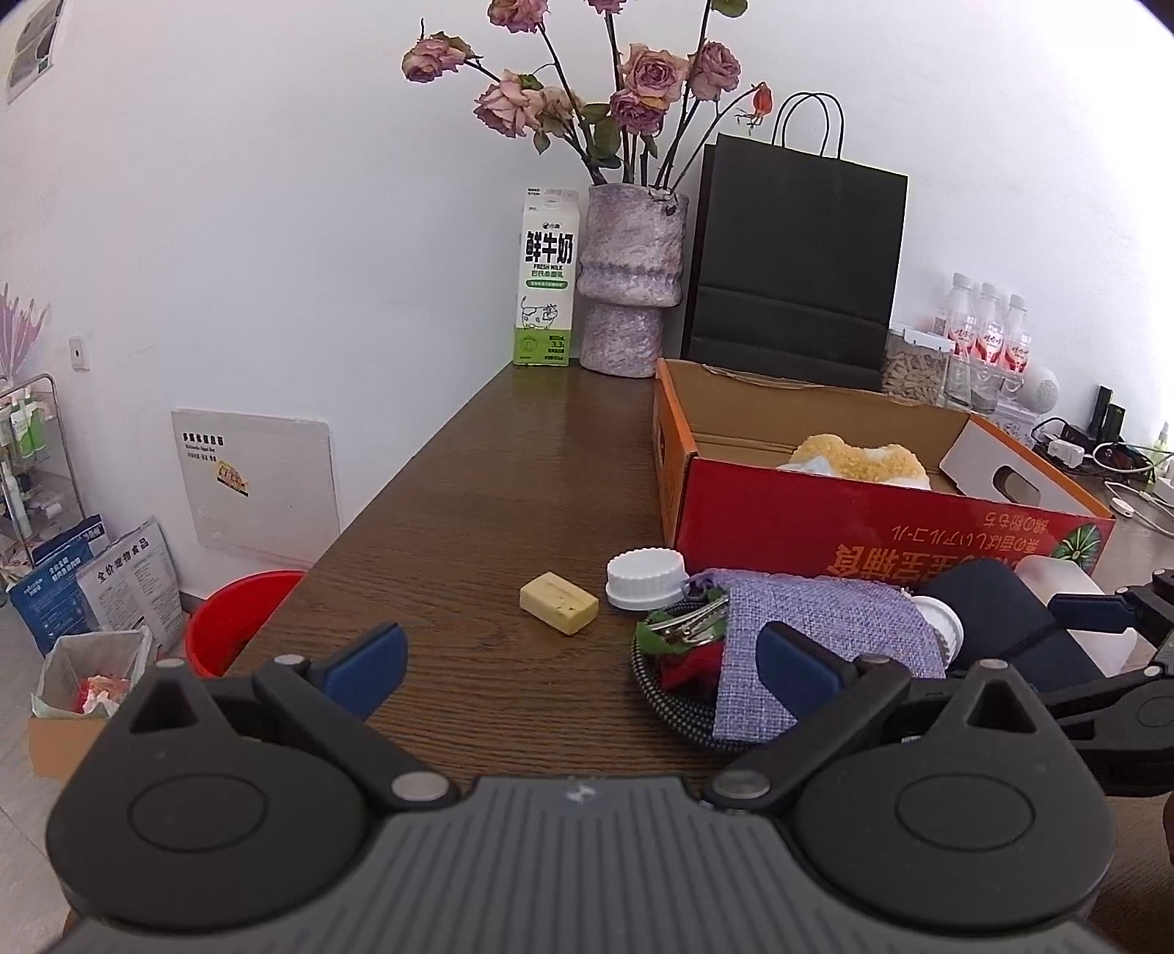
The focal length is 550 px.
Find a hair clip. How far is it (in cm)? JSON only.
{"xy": [694, 624], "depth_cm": 21.0}
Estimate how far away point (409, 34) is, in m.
0.592
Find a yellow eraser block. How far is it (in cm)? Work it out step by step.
Pixel: (560, 602)
Endpoints: (525, 584), (591, 622)
Size in pixels = √((591 - 525)² + (622 - 584)²) = 76 px
Real size ≈ 3.5 cm
Depth = focal length · real size / size in pixels = 550 · 3.5 / 76 = 25.3 cm
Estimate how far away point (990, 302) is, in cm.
62.9
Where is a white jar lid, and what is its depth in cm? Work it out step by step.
Pixel: (646, 580)
Endpoints: (607, 580), (688, 580)
Size in pixels = 688 - 607 = 81 px
Real size ≈ 3.9 cm
Depth = focal length · real size / size in pixels = 550 · 3.9 / 81 = 26.5 cm
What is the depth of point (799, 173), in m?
0.554
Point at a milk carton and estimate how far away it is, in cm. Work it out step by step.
Pixel: (547, 279)
Endpoints: (518, 276), (575, 280)
Size in pixels = √((575 - 518)² + (280 - 276)²) = 57 px
Real size ≈ 7.1 cm
Depth = focal length · real size / size in pixels = 550 · 7.1 / 57 = 68.5 cm
